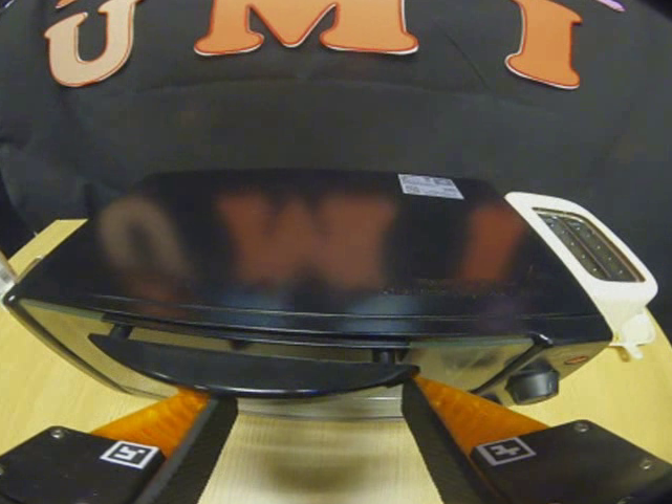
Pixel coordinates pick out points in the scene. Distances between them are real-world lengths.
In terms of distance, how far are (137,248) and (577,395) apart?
1.452ft

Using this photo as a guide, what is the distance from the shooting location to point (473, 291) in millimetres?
169

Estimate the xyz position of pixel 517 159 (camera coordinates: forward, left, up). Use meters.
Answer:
(0.536, -0.326, 0.193)

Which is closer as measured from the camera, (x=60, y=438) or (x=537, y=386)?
(x=60, y=438)

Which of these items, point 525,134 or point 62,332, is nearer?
point 62,332

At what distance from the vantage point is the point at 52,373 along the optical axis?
288 mm

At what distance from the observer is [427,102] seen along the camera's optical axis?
494 mm

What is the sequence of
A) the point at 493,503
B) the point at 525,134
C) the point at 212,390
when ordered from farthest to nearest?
the point at 525,134 > the point at 212,390 > the point at 493,503

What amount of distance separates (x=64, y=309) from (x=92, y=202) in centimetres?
66.4

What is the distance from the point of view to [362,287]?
169 mm

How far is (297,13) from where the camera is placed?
0.395 meters

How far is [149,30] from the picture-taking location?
0.408 metres

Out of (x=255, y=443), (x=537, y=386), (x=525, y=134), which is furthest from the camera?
(x=525, y=134)

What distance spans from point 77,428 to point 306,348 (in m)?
0.328

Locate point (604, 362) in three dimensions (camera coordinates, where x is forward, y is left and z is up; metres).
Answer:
(0.307, -0.337, -0.150)

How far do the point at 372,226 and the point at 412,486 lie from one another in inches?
9.87

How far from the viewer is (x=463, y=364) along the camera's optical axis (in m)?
0.156

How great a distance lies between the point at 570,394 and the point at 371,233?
0.311 m

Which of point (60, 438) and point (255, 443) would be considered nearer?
point (60, 438)

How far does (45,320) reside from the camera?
15.3cm

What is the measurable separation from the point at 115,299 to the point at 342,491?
247 millimetres

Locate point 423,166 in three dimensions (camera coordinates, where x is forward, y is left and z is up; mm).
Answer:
(563, -150, 170)

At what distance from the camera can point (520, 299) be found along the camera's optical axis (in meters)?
0.165
